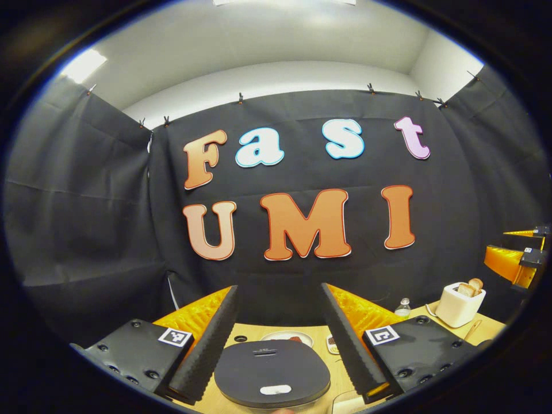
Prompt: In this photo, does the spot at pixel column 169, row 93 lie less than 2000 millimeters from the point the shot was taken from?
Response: yes

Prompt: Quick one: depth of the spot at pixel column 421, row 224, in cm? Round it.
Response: 60 centimeters

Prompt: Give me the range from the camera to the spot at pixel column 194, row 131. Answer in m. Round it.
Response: 0.95 meters

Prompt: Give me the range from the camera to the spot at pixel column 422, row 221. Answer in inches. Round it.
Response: 24 inches

